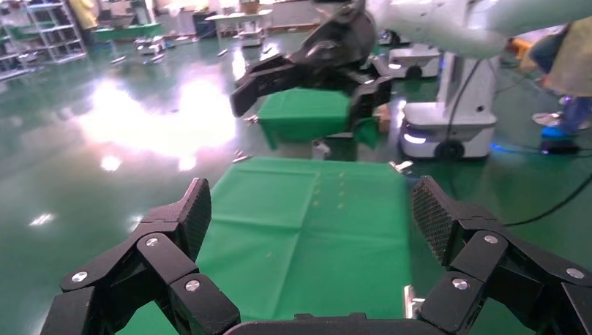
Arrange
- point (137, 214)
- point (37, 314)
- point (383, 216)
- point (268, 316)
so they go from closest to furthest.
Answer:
point (268, 316) → point (383, 216) → point (37, 314) → point (137, 214)

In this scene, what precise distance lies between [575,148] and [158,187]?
2.789 m

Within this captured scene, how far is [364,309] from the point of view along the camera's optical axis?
0.618 meters

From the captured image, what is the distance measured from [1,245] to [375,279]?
6.670ft

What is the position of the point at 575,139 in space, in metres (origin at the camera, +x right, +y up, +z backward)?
(1.953, 0.197, -2.238)

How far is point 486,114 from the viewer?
6.531ft

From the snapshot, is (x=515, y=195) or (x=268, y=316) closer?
(x=268, y=316)

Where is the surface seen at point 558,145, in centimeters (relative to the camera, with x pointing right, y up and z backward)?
(175.4, 14.4, -213.5)

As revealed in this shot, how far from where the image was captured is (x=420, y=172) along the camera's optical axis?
2005 millimetres

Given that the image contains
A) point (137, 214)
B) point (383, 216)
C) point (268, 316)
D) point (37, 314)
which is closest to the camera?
point (268, 316)

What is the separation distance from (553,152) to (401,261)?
6.892 ft

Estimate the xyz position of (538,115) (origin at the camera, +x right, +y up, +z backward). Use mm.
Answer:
(1940, 413, -2561)

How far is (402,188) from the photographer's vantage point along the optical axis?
941 millimetres

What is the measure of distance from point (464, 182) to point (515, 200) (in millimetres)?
270

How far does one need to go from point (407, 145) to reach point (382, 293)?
1.682 meters

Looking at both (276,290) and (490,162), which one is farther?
(490,162)

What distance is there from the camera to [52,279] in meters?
1.482

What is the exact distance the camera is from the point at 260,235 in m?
0.795

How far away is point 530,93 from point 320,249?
343.6 cm

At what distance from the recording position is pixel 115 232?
1.763m

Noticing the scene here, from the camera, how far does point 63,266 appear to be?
5.092ft

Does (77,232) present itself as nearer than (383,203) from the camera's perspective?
No

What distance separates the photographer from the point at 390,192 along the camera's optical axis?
3.037 feet
